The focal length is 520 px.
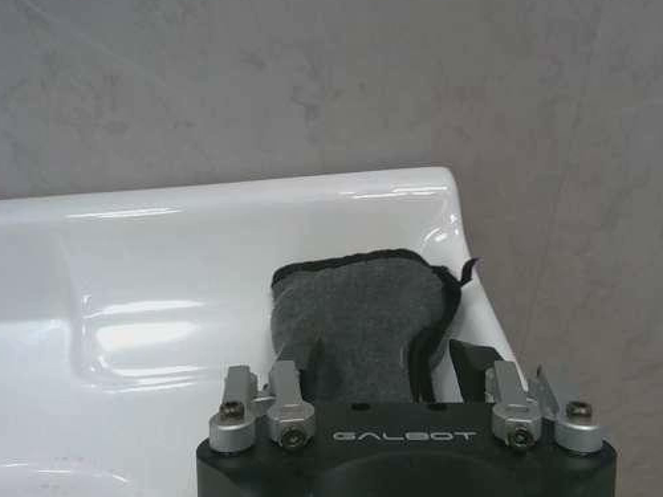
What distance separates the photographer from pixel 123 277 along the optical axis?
0.298 meters

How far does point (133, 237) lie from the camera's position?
0.962ft

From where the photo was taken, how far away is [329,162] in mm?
310

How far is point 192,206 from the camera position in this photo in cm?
29.0

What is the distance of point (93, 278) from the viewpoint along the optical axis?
0.299 m

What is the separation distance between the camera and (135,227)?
0.292 metres

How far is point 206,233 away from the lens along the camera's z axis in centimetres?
28.5

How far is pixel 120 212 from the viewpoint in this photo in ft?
0.956
